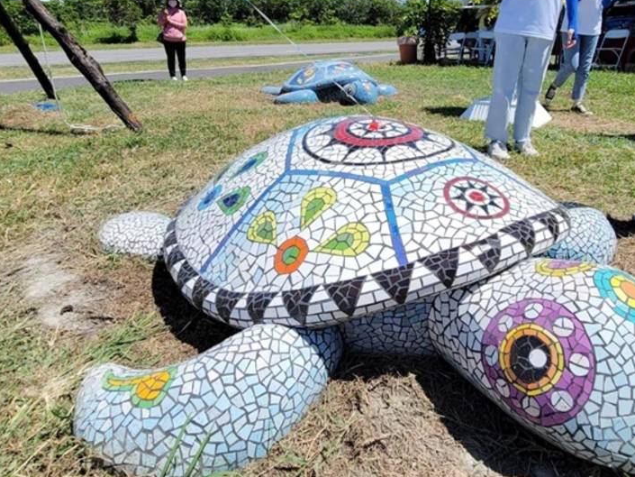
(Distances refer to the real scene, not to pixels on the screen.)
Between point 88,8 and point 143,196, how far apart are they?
32223mm

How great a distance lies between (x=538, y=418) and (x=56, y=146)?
4973 mm

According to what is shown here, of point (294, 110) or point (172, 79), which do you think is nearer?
point (294, 110)

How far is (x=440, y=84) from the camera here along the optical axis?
29.7 ft

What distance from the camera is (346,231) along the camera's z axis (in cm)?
154

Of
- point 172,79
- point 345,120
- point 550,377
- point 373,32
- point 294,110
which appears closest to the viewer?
point 550,377

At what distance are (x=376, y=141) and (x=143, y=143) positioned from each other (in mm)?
3592

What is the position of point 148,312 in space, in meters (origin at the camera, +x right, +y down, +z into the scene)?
(-0.69, 0.30, 2.25)

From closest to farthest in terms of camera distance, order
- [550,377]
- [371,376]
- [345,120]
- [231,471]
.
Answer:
[550,377]
[231,471]
[371,376]
[345,120]

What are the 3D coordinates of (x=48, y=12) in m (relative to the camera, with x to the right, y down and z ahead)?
(-2.58, -2.22, 5.20)

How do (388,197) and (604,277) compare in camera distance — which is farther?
(388,197)

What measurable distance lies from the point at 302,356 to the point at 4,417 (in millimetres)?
952

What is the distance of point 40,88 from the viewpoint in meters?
10.0

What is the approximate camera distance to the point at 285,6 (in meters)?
39.2

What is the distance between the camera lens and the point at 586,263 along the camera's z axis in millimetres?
1443

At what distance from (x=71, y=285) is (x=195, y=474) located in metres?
1.41

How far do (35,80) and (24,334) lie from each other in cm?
1126

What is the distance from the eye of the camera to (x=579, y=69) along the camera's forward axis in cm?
572

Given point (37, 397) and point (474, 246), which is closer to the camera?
point (474, 246)

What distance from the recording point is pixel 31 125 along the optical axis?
5.97 metres

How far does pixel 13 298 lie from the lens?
2.46 metres

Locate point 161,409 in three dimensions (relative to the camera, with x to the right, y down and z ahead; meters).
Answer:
(-0.42, 0.47, 1.50)

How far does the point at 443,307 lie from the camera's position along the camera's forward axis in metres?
1.51
